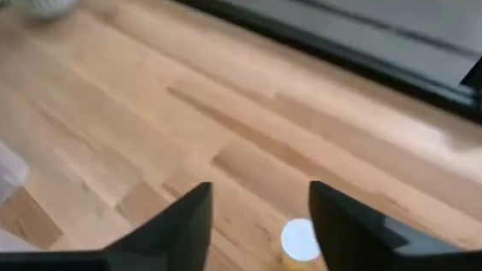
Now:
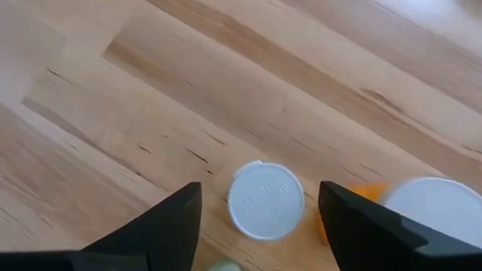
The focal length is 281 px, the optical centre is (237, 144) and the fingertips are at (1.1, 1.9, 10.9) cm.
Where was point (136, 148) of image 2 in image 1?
[223, 220]
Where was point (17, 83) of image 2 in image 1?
[161, 174]
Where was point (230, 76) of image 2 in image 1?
[285, 179]
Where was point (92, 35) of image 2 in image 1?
[205, 151]
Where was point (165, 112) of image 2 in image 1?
[243, 198]
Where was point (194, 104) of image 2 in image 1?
[261, 195]
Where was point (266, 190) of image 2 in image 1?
[302, 234]
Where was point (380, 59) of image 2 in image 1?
[389, 175]
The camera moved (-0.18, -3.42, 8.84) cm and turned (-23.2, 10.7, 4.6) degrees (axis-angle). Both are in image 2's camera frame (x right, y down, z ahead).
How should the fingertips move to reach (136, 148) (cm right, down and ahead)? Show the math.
Match in image 1: (223, 220)
Lens distortion: small
Corrected for the turn = (223, 220) rotated by (23.2, -10.7, -4.6) degrees = (171, 107)
Shift in y = 107 - 148 = -41 px
Pixels from centre = 107 - 144 = -37 px
Depth = (focal length × move down - pixels from centre × move ahead) / shift = (281 × (-3.42) - (-37) × 8.84) / (-41) = (-961.02 - (-327.08)) / (-41) = -633.94 / (-41) = 15.5 cm
Right of the camera = (x - centre x) × depth / focal length = (136 - 237) × 15.5 / 281 = -5.6 cm
Down from the camera = (y - centre y) × depth / focal length = (148 - 144) × 15.5 / 281 = 0.2 cm
Offset = (right, down, depth) - fingertips = (-5.6, 0.2, 15.5) - (1.1, 1.9, 10.9) = (-6.7, -1.7, 4.6) cm
Between the fingers? no
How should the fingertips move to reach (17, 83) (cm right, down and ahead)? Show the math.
Match in image 1: (161, 174)
Lens distortion: small
Corrected for the turn = (161, 174) rotated by (23.2, -10.7, -4.6) degrees = (94, 64)
Shift in x = 94 - 17 = 77 px
Pixels from centre = 94 - 237 = -143 px
Depth = (focal length × move right - pixels from centre × move ahead) / shift = (281 × (-0.18) - (-143) × 8.84) / 77 = (-50.58 - (-1264.12)) / 77 = 1213.54 / 77 = 15.8 cm
Right of the camera ≈ -12.6 cm
Down from the camera ≈ -3.5 cm
Offset = (right, down, depth) - fingertips = (-12.6, -3.5, 15.8) - (1.1, 1.9, 10.9) = (-13.7, -5.4, 4.9) cm
Between the fingers? no
